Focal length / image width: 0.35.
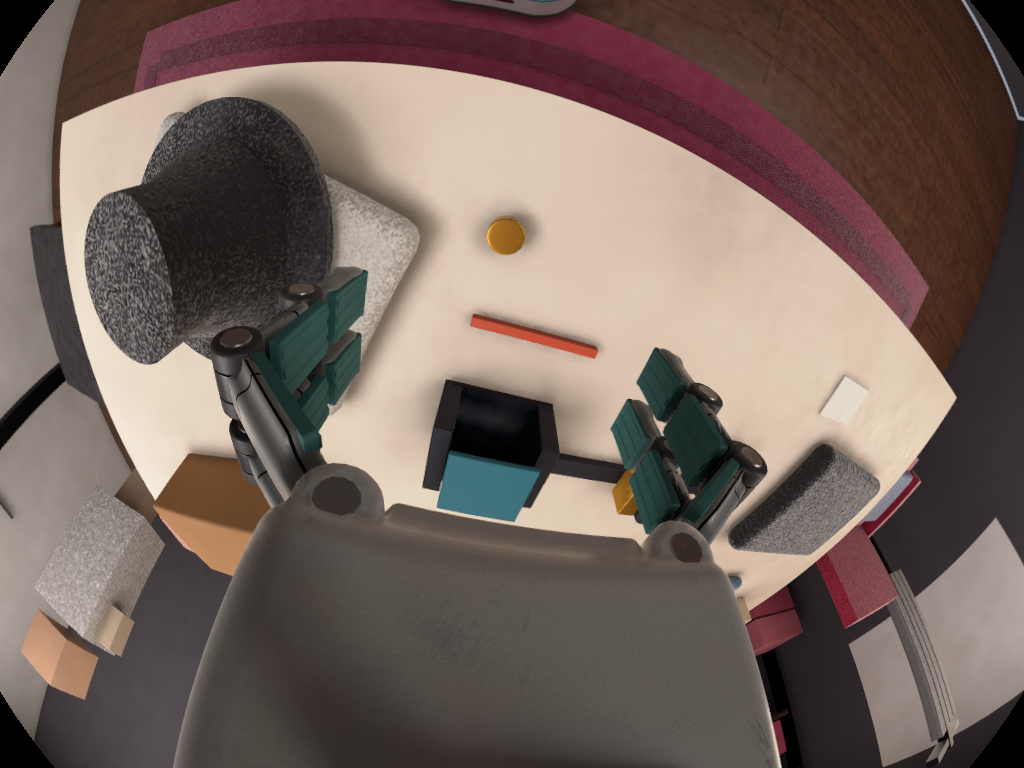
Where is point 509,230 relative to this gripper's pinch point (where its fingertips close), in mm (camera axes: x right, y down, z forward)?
(1, -155, 217)

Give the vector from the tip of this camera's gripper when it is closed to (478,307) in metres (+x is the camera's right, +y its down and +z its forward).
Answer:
(-0.038, -0.085, 0.295)

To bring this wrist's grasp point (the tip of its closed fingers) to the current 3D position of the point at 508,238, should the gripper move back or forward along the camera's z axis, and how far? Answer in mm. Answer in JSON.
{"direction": "forward", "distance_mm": 222}

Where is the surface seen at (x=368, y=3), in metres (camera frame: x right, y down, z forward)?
(-0.456, -1.209, 0.610)

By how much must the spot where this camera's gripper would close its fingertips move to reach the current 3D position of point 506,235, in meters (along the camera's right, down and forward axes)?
(-0.002, -0.150, 0.220)

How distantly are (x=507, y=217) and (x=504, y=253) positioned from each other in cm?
4.1

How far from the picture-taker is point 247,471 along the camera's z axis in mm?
86

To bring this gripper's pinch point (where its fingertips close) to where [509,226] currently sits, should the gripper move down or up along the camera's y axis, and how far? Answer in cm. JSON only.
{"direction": "up", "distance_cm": 15.8}

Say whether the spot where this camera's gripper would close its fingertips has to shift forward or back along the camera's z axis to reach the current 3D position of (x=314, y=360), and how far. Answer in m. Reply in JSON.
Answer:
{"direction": "back", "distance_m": 0.051}

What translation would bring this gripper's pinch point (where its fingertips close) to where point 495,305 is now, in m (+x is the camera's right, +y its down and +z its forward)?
(-0.017, -0.087, 0.294)

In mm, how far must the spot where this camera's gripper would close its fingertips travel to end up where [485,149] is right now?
310

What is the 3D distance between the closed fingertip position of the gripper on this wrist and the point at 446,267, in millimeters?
304

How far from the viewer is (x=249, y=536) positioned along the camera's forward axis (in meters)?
0.467

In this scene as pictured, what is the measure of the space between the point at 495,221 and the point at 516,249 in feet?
0.128

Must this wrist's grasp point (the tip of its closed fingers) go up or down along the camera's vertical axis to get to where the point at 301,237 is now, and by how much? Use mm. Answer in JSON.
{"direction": "up", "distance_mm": 144}

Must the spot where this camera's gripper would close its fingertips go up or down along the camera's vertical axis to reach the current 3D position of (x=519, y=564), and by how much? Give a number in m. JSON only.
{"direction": "down", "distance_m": 0.037}

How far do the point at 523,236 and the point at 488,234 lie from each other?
3.8 centimetres

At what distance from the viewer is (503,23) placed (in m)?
0.694

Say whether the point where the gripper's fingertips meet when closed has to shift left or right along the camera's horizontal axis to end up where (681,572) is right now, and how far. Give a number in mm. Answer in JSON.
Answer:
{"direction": "right", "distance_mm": 33}

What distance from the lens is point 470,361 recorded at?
48.7 centimetres
